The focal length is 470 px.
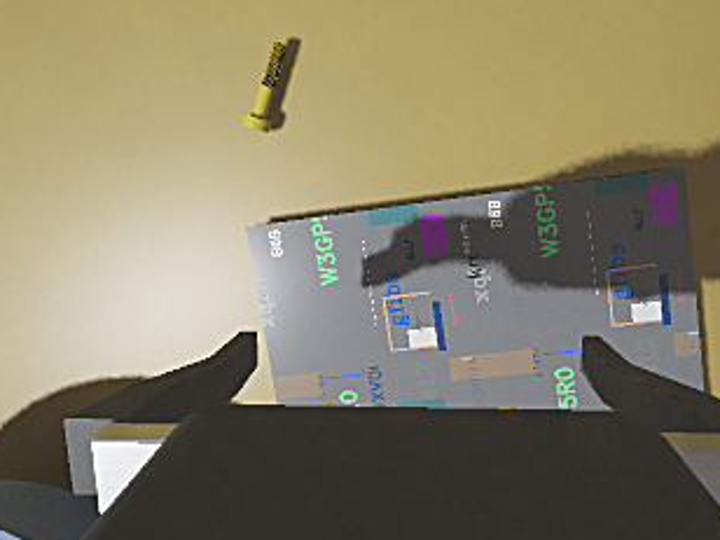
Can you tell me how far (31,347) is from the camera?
0.792ft

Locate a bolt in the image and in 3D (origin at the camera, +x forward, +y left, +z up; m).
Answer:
(267, 90), at (0.187, 0.036, 0.073)

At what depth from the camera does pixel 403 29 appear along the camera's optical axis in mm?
180

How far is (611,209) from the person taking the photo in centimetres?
17.1

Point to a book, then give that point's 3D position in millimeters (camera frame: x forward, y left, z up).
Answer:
(480, 295), at (188, -50, -10)

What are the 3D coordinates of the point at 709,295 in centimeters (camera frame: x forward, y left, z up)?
(18.0, -14.5, -1.0)

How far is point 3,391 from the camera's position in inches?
9.81

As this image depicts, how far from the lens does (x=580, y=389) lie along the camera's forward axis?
7.42 inches

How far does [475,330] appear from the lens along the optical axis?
0.191m

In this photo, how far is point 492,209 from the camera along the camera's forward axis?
7.06 inches

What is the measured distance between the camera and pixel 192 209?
213 millimetres
